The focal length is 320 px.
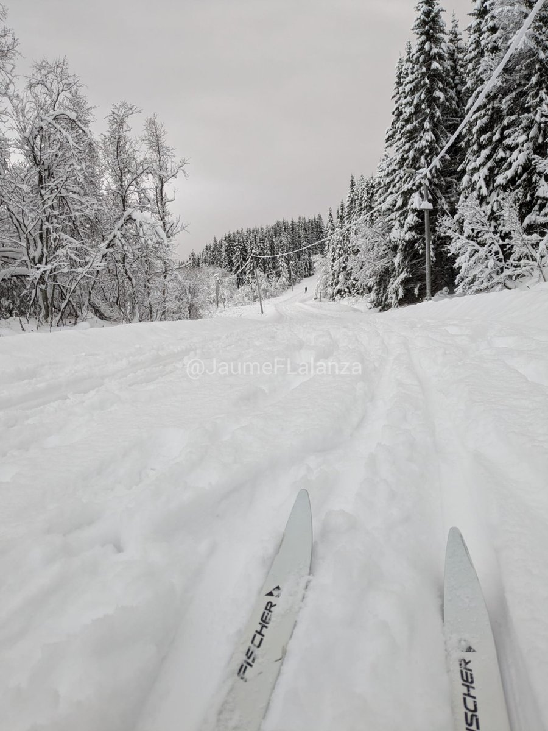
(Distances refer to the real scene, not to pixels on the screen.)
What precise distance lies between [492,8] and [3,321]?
20250 mm

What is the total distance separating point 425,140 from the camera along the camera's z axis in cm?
1576

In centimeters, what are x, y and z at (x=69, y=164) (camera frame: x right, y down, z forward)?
(-591, -581, 939)

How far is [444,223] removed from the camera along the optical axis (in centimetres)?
1272

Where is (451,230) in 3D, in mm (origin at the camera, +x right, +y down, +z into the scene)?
(6899, -5242, 12609)

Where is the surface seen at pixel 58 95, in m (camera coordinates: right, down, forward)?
(-6.46, -8.06, 9.70)

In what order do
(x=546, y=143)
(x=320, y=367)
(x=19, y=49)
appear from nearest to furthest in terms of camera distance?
(x=320, y=367) < (x=19, y=49) < (x=546, y=143)

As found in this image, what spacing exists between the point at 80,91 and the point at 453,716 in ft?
54.6

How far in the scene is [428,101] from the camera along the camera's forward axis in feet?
52.6

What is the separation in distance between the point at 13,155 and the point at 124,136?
5.48 m

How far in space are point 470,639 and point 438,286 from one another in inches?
791

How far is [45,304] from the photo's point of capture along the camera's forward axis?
986cm

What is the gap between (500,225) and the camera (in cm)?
1209

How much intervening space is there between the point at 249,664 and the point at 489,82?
8.25 m

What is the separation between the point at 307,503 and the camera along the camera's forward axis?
173 centimetres

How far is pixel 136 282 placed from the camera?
48.3 ft

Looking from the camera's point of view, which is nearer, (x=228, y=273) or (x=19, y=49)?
(x=19, y=49)

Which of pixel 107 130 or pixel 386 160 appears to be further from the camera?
pixel 386 160

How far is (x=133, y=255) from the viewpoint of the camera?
1047cm

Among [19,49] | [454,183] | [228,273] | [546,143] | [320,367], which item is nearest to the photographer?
[320,367]

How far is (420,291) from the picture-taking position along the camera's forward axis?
1880 cm

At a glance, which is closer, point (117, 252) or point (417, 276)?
point (117, 252)

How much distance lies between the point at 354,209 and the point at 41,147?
113ft
